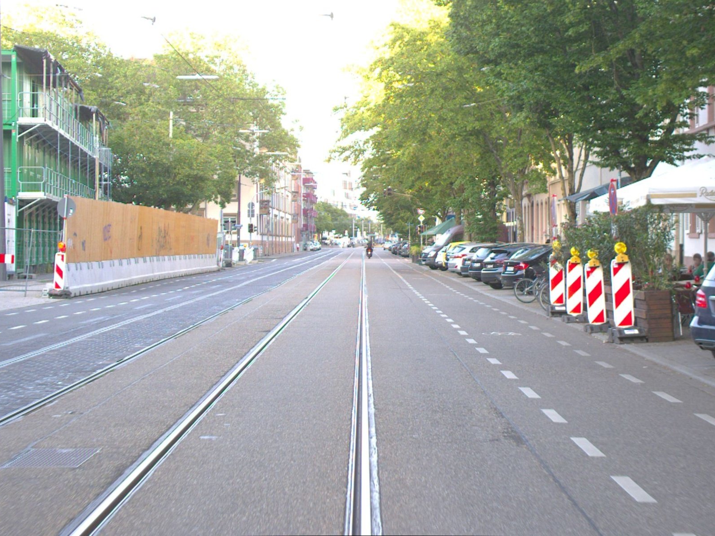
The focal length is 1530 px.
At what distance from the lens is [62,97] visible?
58949 millimetres

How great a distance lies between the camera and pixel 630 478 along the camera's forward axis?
10.3 metres

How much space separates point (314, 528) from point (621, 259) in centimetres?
1859

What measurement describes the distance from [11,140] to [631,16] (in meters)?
29.6

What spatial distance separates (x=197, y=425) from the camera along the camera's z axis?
1290cm

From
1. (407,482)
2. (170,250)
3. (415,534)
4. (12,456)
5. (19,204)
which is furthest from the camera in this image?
(170,250)

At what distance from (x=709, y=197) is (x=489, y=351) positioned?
4628 millimetres

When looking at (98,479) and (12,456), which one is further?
(12,456)

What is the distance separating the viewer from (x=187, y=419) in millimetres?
13100

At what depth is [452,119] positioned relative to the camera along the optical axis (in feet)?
184

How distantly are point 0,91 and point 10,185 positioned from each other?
3703 mm

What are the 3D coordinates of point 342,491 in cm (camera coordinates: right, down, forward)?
(-9, 136, 940)

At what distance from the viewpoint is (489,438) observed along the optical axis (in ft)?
39.2

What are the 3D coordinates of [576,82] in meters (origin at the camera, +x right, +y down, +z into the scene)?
(4.73, -3.98, 33.07)

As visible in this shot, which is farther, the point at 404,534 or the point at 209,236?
the point at 209,236

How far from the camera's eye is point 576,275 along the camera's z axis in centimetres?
3168

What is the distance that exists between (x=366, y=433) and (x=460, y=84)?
44245 millimetres

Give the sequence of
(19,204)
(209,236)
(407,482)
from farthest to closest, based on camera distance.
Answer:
(209,236)
(19,204)
(407,482)

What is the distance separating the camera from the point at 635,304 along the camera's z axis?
923 inches

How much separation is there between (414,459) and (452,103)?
2046 inches

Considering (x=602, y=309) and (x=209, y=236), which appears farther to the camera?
(x=209, y=236)

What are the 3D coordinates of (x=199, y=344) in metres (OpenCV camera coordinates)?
(-2.32, 1.12, 22.51)

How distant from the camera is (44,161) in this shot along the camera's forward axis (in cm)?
6199
